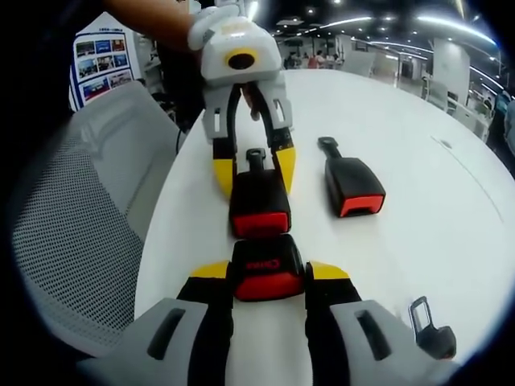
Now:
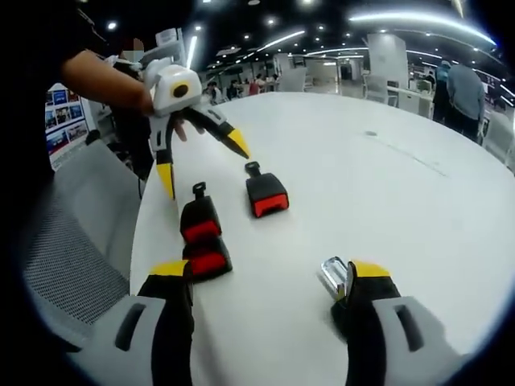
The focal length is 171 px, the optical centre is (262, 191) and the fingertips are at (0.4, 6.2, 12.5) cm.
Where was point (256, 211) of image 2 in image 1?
[342, 209]
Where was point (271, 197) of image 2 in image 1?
[366, 196]
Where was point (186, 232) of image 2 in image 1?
[238, 219]
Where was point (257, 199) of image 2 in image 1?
[348, 195]
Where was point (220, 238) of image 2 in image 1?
[289, 237]
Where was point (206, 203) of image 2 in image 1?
[268, 181]
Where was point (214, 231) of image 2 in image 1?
[282, 226]
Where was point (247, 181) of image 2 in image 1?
[328, 163]
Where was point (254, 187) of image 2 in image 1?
[342, 177]
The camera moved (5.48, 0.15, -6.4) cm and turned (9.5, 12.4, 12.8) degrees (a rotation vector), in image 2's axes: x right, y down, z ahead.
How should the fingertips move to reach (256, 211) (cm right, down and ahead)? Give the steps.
Same point in image 1: (342, 209)
Lens distortion: too large to triangulate
Depth by eye ≈ 22.4 cm
Right of the camera = (x - centre x) * depth / focal length = (256 - 262) * 22.4 / 171 = -0.8 cm
Down from the camera = (y - centre y) * depth / focal length = (211 - 191) * 22.4 / 171 = 2.6 cm
From the fingertips = (right, down, depth) - fingertips = (-0.8, 2.6, 22.4) - (0.4, 6.2, 12.5) = (-1.2, -3.6, 9.9) cm
Would the fingertips close on that exact spot? no
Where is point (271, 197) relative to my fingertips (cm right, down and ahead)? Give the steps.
Same point in image 1: (366, 196)
Lens distortion: too large to triangulate
Depth by eye ≈ 22.1 cm
Right of the camera = (x - centre x) * depth / focal length = (271 - 262) * 22.1 / 171 = 1.2 cm
Down from the camera = (y - centre y) * depth / focal length = (197 - 191) * 22.1 / 171 = 0.8 cm
From the fingertips = (right, down, depth) - fingertips = (1.2, 0.8, 22.1) - (0.4, 6.2, 12.5) = (0.8, -5.4, 9.6) cm
Would the fingertips close on that exact spot? no
